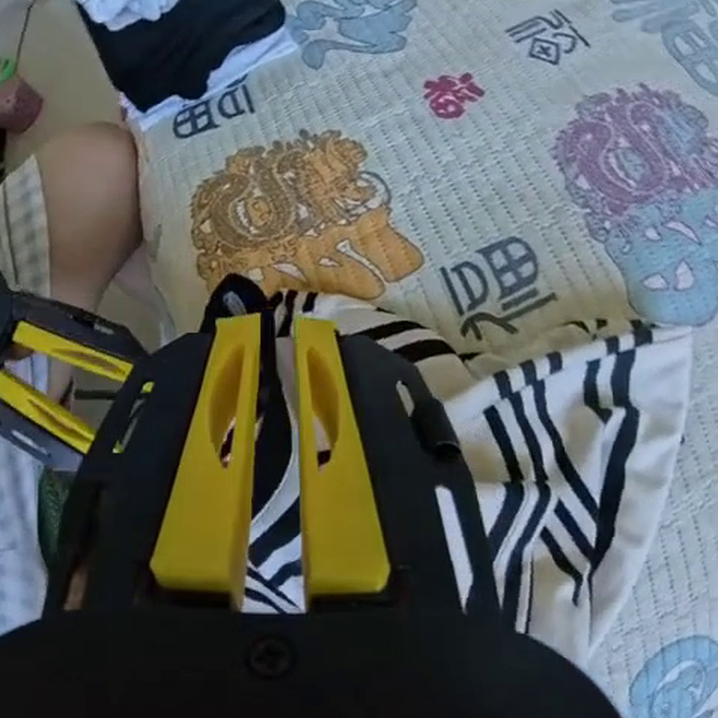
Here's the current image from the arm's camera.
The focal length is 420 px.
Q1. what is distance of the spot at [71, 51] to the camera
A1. 1.276 meters

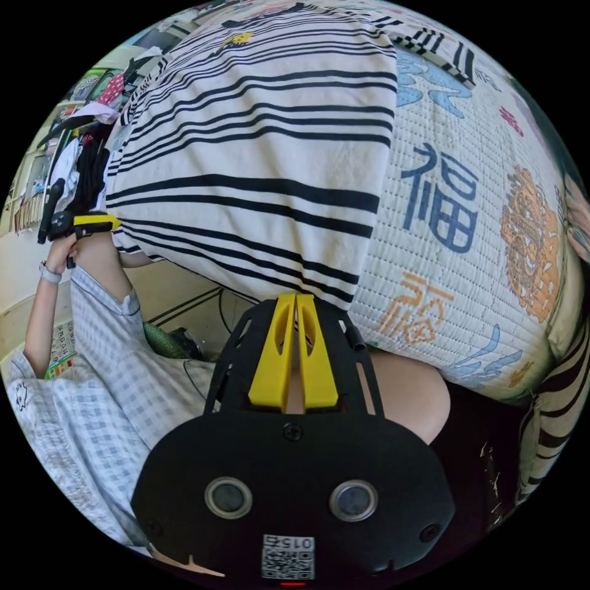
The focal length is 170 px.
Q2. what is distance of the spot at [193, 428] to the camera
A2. 0.042 meters

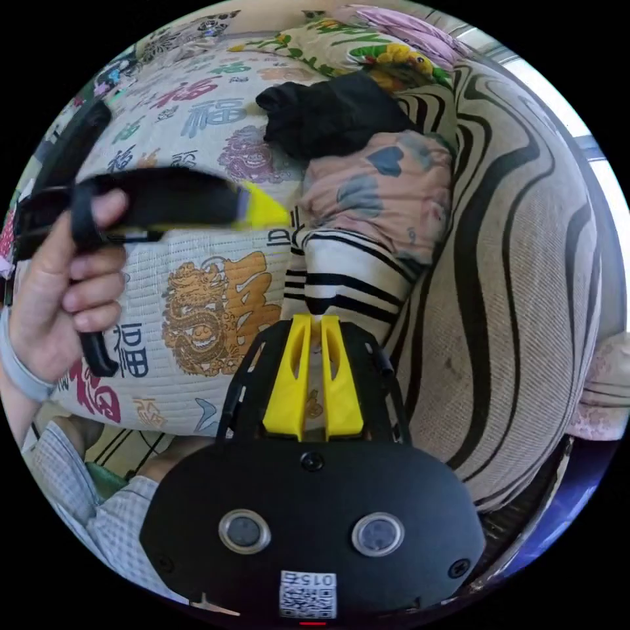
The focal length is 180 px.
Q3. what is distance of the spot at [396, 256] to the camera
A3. 0.202 meters

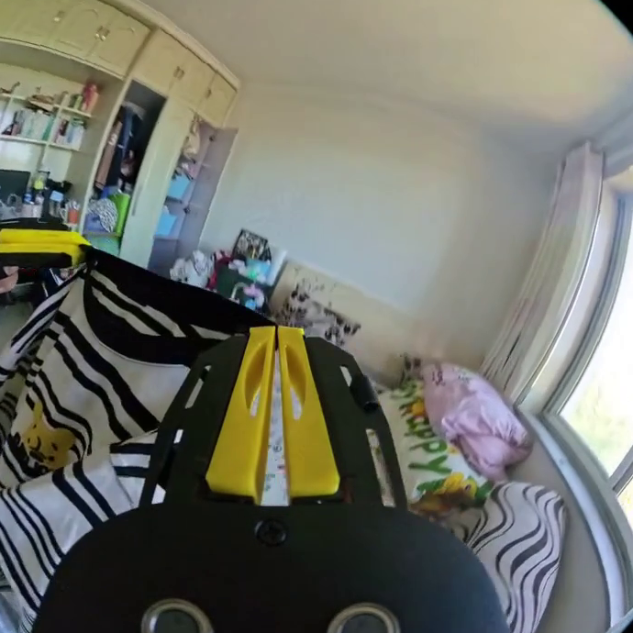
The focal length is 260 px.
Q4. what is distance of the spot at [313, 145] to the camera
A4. 2.290 meters

